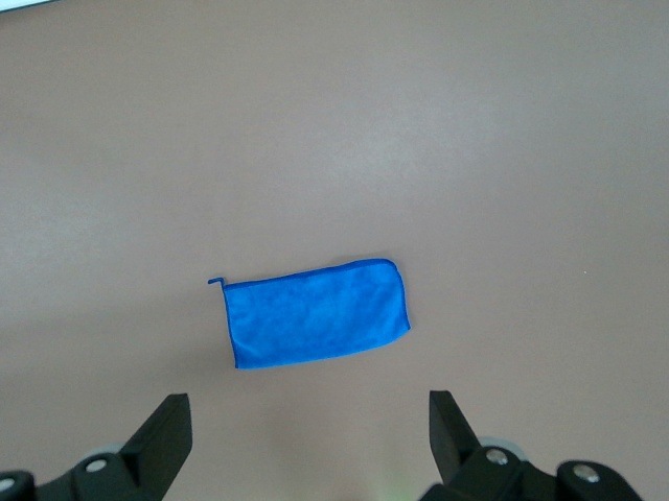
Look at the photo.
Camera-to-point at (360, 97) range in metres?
0.628 m

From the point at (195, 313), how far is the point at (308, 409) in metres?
0.252 m

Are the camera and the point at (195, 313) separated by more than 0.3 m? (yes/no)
Yes

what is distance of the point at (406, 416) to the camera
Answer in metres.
0.688 m

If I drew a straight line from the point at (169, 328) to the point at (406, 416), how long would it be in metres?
0.428 m

